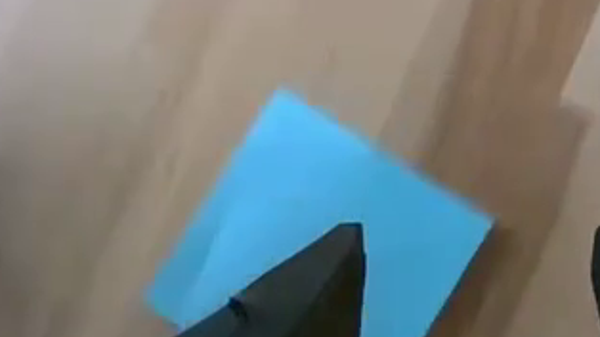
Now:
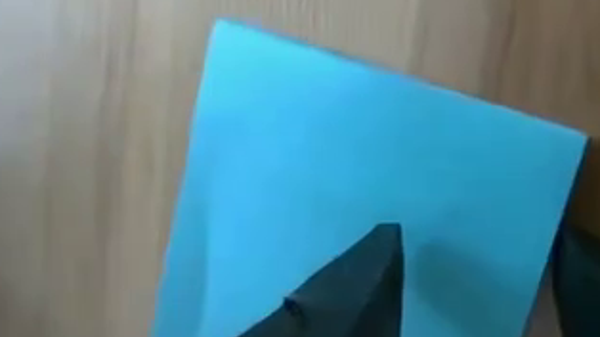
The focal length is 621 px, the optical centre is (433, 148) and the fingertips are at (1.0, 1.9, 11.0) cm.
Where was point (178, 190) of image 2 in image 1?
[200, 200]
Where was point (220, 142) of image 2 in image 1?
[250, 172]
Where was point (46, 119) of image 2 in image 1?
[96, 127]
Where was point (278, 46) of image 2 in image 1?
[313, 116]
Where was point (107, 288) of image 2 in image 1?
[100, 262]
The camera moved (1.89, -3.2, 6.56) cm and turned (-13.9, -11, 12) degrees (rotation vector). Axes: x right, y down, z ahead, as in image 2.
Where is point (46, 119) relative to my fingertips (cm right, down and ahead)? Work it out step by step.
Same point in image 1: (96, 127)
Lens distortion: small
Corrected for the turn = (96, 127) rotated by (13.9, 11, -12) degrees = (219, 37)
Disparity in x = 219 - 46 = 173 px
Pixels from centre = 219 - 433 = -214 px
Depth = (focal length * move right - pixels from centre * move ahead) / disparity = (621 * 1.89 - (-214) * 6.56) / 173 = (1173.69 - (-1403.84)) / 173 = 2577.53 / 173 = 14.9 cm
Right of the camera = (x - centre x) * depth / focal length = (46 - 433) * 14.9 / 621 = -9.3 cm
Down from the camera = (y - centre y) * depth / focal length = (119 - 148) * 14.9 / 621 = -0.7 cm
Offset = (right, down, depth) - fingertips = (-9.3, -0.7, 14.9) - (1.0, 1.9, 11.0) = (-10.3, -2.6, 3.9) cm
Would the fingertips close on that exact spot? no
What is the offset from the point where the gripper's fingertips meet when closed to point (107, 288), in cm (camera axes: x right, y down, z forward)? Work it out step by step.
Same point in image 1: (100, 262)
Lens distortion: small
Corrected for the turn = (100, 262) rotated by (13.9, 11, -12) degrees = (259, 156)
Disparity in x = 259 - 107 = 152 px
Pixels from centre = 259 - 433 = -174 px
Depth = (focal length * move right - pixels from centre * move ahead) / disparity = (621 * 1.89 - (-174) * 6.56) / 152 = (1173.69 - (-1141.44)) / 152 = 2315.13 / 152 = 15.2 cm
Right of the camera = (x - centre x) * depth / focal length = (107 - 433) * 15.2 / 621 = -8.0 cm
Down from the camera = (y - centre y) * depth / focal length = (288 - 148) * 15.2 / 621 = 3.4 cm
Offset = (right, down, depth) - fingertips = (-8.0, 3.4, 15.2) - (1.0, 1.9, 11.0) = (-9.0, 1.5, 4.2) cm
Would the fingertips close on that exact spot? no
